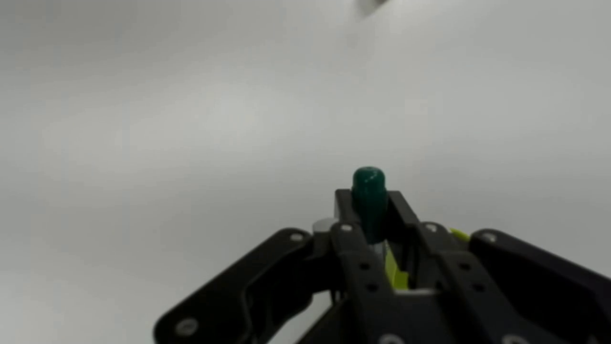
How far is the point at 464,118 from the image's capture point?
0.385 metres

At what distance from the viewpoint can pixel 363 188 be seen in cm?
15.5

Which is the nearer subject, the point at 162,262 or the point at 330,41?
the point at 162,262

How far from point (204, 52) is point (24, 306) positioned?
0.261 metres

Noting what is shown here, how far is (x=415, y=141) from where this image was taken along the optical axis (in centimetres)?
37.0

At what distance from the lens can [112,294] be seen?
0.295 metres

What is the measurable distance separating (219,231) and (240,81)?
143 mm

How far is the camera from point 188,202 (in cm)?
31.6

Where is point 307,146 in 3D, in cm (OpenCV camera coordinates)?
(0.0, -2.7, 34.5)

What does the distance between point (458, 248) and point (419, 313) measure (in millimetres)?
37

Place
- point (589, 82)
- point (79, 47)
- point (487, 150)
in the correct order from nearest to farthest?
point (79, 47) < point (487, 150) < point (589, 82)

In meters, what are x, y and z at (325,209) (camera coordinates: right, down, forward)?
(0.018, 0.034, 0.341)

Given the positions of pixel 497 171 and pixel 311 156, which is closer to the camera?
pixel 311 156

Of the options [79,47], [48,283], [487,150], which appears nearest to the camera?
[48,283]

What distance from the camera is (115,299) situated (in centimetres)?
29.5

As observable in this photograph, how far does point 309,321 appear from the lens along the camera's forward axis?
327 mm

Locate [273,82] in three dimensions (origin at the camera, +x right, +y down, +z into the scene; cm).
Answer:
(-3.3, -9.0, 34.4)

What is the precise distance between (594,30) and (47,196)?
0.621 metres

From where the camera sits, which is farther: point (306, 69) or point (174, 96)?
point (306, 69)

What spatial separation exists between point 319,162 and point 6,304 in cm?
28.3

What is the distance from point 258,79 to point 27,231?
235mm

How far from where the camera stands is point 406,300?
0.093m

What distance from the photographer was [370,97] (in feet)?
1.195
